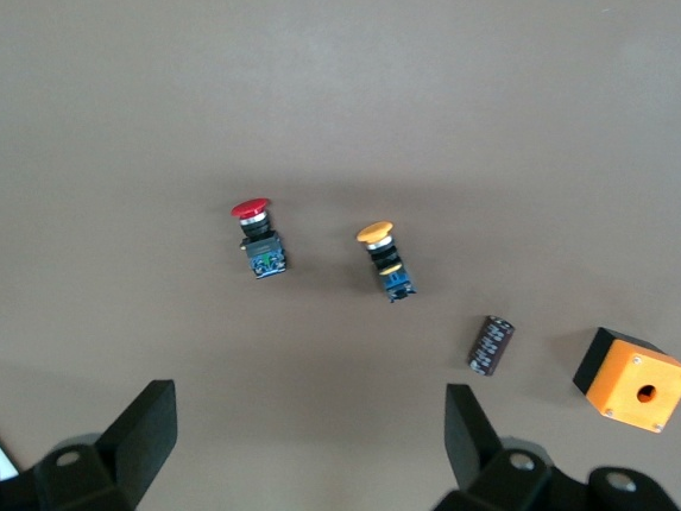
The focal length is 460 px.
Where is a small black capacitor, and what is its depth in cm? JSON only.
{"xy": [492, 345], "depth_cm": 50.2}
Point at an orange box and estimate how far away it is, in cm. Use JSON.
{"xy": [634, 378], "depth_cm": 47.4}
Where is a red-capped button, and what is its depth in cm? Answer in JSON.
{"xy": [257, 235], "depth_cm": 47.0}
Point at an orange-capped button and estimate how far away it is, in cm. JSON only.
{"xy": [384, 256], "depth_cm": 47.5}
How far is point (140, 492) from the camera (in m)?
0.123
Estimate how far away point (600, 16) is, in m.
0.448
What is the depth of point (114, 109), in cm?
46.2
